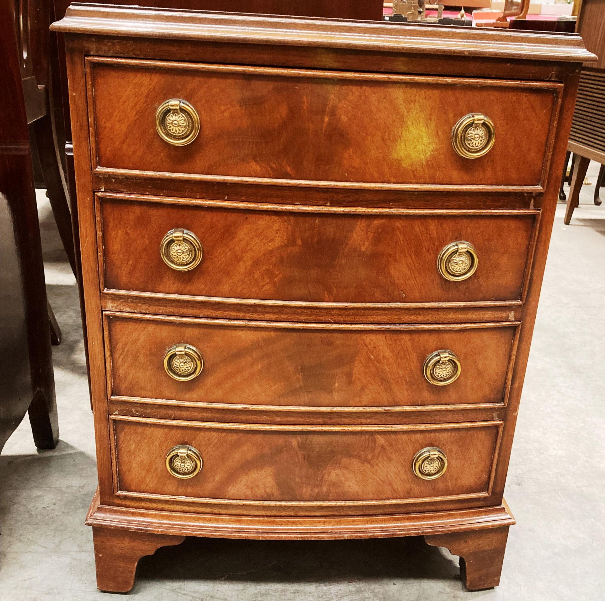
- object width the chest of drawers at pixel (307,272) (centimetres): 53.0
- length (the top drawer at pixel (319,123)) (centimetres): 44.5
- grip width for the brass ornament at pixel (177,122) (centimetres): 4.2
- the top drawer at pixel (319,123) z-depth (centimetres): 89.9
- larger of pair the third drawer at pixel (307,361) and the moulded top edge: moulded top edge
